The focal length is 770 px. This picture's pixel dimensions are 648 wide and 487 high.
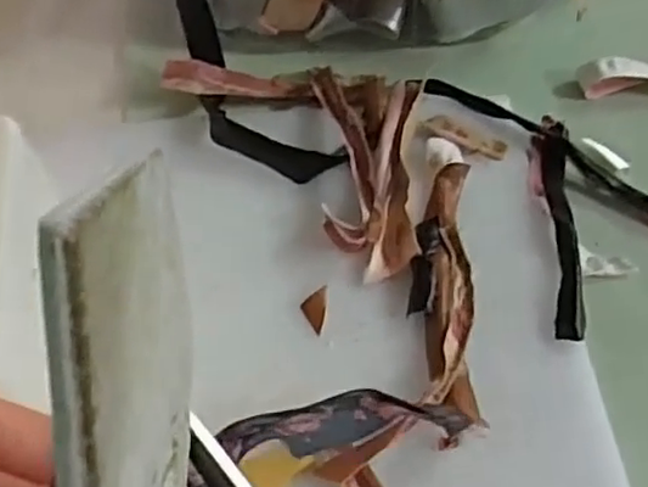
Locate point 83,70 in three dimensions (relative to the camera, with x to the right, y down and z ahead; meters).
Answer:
(-0.146, -0.105, 0.469)

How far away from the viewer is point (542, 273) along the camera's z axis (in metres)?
0.35

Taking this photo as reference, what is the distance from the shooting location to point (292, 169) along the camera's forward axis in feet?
1.29

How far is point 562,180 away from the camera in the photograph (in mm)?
388

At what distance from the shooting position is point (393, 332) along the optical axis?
0.34 m

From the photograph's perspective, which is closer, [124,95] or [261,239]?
[261,239]

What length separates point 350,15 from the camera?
456mm

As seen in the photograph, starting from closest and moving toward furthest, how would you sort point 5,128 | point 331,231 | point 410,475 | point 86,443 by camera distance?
point 86,443
point 5,128
point 410,475
point 331,231

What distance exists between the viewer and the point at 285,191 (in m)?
0.39

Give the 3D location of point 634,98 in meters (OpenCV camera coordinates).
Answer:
(0.179, -0.084, 0.442)

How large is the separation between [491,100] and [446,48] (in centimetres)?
5.5

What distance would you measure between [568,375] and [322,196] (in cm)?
14.6

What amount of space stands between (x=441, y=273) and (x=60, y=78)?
269mm

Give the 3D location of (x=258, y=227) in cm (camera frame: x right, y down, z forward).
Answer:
(-3.2, -0.8, 37.3)

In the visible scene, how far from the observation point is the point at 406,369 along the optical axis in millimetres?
325

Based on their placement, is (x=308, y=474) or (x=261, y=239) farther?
(x=261, y=239)

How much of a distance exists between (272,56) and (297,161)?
0.10 meters

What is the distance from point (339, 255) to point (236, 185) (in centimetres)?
6.7

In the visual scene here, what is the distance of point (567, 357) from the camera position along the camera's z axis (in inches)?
12.69

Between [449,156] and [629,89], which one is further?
[629,89]

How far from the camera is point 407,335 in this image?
0.34 m

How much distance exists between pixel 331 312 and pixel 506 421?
0.290 feet

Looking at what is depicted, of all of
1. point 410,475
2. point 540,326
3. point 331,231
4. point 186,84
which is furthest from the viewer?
point 186,84
